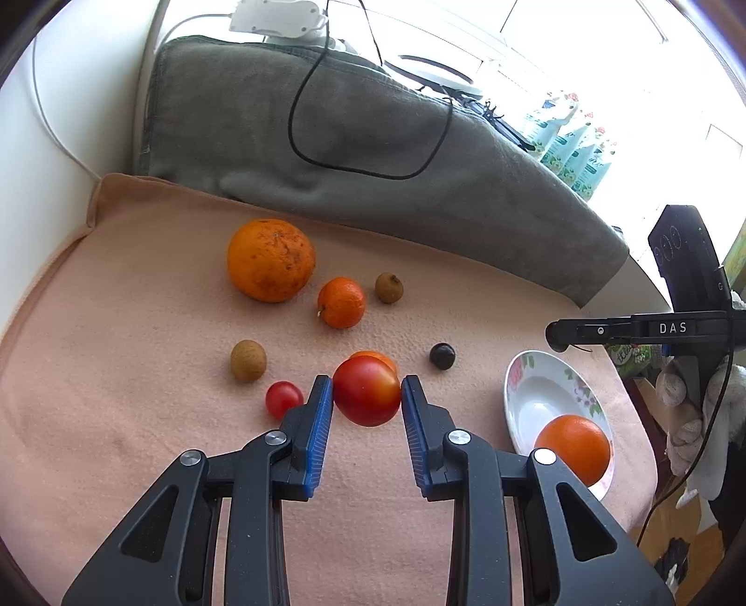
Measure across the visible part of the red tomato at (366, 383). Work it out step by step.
True size: about 3.4 cm
Opposite edges: (365, 351), (368, 427)
Size in pixels = sqrt((368 - 365)^2 + (427 - 351)^2) = 76 px
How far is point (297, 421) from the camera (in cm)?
8.9
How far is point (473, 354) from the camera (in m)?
0.279
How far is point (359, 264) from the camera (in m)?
0.308
